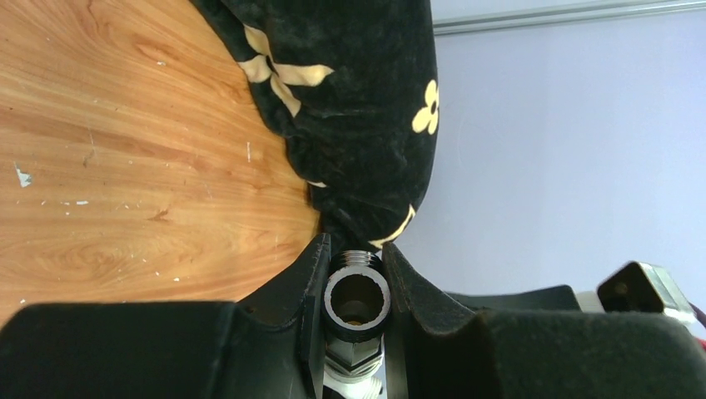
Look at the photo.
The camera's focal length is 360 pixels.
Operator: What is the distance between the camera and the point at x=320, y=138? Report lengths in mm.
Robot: 504
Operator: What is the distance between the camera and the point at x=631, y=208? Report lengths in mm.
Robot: 716
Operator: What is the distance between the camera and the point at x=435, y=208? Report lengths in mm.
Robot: 838
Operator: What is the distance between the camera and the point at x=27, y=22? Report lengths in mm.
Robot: 245
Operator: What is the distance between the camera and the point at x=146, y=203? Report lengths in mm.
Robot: 337
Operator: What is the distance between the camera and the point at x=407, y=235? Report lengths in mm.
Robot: 851
